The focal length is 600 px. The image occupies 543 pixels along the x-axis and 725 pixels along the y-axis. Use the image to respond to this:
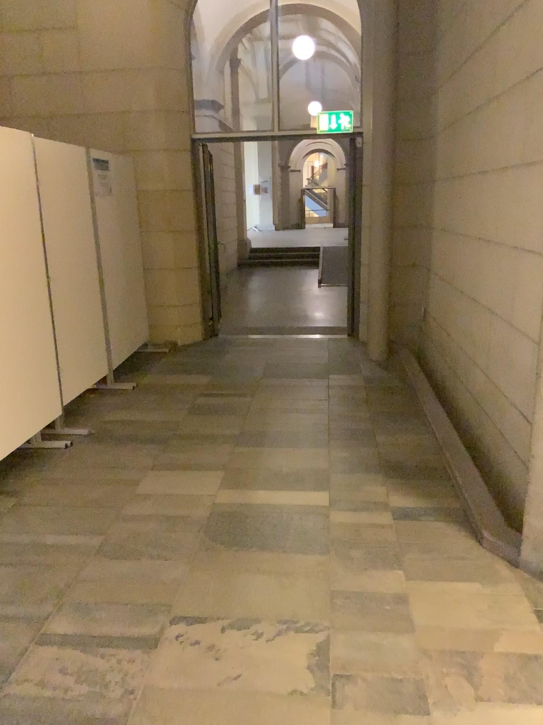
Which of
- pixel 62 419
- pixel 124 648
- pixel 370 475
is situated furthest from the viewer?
pixel 62 419

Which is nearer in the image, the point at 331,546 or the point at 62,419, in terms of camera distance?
the point at 331,546

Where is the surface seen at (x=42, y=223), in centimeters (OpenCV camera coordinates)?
(-145, -83, 381)

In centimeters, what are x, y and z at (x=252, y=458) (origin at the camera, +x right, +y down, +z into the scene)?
(-11, 63, 362)

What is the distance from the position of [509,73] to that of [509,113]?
20 cm

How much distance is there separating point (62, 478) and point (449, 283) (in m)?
3.10

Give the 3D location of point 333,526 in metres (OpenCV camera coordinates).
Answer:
(0.30, 0.81, 2.84)

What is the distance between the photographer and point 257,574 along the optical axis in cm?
248

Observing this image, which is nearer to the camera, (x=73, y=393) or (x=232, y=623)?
(x=232, y=623)

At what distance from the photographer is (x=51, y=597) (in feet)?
7.75

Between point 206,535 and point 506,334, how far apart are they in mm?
1877

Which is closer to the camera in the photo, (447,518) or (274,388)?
(447,518)

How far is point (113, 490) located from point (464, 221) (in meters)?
2.90

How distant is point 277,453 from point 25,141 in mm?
2353

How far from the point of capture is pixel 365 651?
2049 mm

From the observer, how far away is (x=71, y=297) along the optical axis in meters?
4.27

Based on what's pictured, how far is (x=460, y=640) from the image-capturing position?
2.09 metres

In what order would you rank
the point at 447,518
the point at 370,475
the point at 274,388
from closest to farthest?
the point at 447,518
the point at 370,475
the point at 274,388

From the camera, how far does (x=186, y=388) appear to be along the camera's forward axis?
4922 mm

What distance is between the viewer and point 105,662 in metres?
2.02

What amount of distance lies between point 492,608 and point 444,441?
1570 millimetres

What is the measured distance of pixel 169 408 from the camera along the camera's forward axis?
4496 mm

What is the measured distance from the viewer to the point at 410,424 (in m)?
4.12
